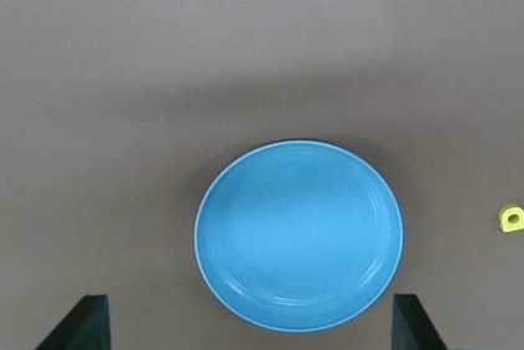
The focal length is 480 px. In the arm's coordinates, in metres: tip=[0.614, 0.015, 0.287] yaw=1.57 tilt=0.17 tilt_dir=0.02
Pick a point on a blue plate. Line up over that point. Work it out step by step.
Blue plate: at (296, 237)
Going straight down, the gripper lands at: (270, 110)
Error right in the image ≈ 0.023 m
Error up in the image ≈ -0.128 m
Image right, in the arm's axes = (cos(yaw), sin(yaw)) = (cos(1.57), sin(1.57)) = (0.001, 1.000)
Image up, in the arm's axes = (-sin(yaw), cos(yaw)) = (-1.000, 0.001)
Move = error right · image right + error up · image up = 0.023 · (0.001, 1.000) + (-0.128) · (-1.000, 0.001) = (0.128, 0.023) m
New position = tip + move = (0.614, 0.015) + (0.128, 0.023) = (0.742, 0.038) m
Length of the move = √(0.128² + 0.023²) = 0.130 m
Lined up before the move (within 0.02 m)? 0.130 ≥ 0.02, so no
